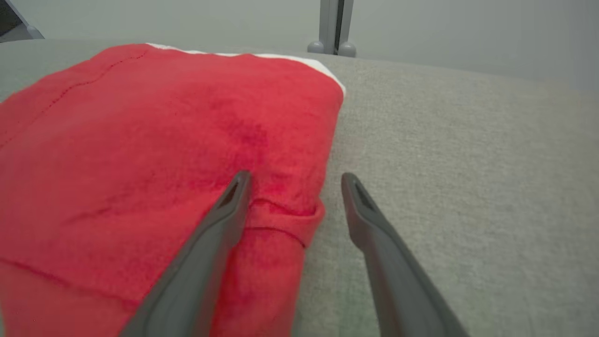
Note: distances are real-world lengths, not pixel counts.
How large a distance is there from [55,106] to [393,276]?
0.538 ft

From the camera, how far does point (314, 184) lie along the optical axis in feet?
0.335

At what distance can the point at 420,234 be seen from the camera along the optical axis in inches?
4.51

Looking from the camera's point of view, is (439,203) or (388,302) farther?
(439,203)

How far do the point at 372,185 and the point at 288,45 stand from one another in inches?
19.49

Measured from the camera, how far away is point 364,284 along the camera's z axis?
0.102 meters

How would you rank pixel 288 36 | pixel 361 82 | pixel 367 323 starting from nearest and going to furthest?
pixel 367 323 < pixel 361 82 < pixel 288 36

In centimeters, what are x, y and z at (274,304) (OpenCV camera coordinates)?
(-0.8, 4.7, 7.7)

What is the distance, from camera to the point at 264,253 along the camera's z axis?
0.278 ft

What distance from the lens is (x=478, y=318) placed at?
92 mm

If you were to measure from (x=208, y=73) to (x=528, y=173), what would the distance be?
19.8 centimetres

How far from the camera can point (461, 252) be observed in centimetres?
10.9

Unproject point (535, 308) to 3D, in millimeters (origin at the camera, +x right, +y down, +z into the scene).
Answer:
(105, 63, 94)

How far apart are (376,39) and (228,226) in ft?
1.709

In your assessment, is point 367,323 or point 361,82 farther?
point 361,82

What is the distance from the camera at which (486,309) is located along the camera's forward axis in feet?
0.310

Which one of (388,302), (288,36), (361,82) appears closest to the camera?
(388,302)

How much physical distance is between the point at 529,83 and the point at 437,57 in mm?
299

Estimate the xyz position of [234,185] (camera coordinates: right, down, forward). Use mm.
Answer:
(-26, 8, 93)

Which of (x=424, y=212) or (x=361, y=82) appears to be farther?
(x=361, y=82)

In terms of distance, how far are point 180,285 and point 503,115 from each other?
23.5 cm

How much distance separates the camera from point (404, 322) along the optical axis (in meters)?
0.053

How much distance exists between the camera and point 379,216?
0.080 metres
